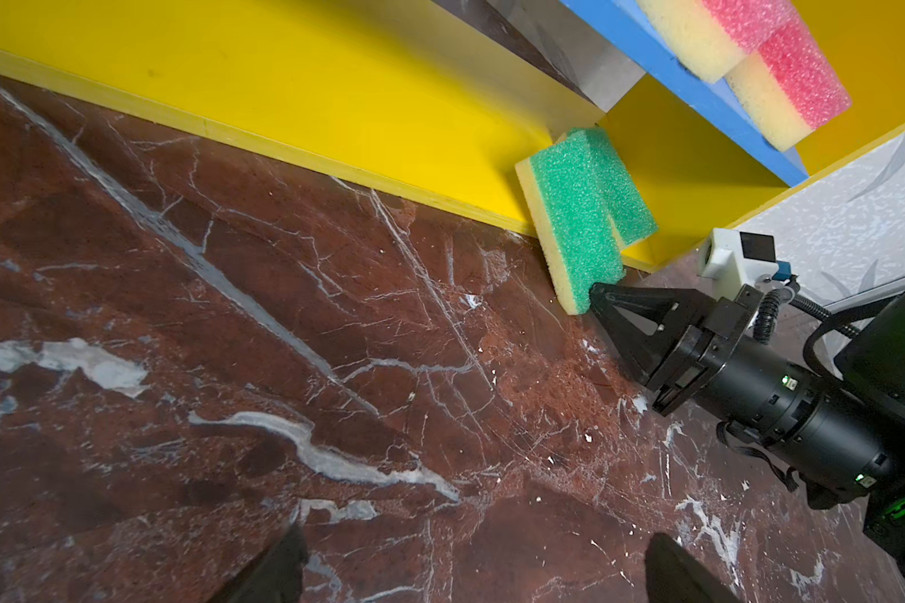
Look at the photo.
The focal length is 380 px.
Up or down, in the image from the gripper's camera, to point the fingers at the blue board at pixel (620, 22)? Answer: up
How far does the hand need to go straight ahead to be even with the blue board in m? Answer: approx. 0.148 m
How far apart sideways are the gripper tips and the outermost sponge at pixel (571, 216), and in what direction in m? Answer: 0.083 m right
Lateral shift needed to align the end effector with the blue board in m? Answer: 0.069 m right
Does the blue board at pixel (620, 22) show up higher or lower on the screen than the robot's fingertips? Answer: higher
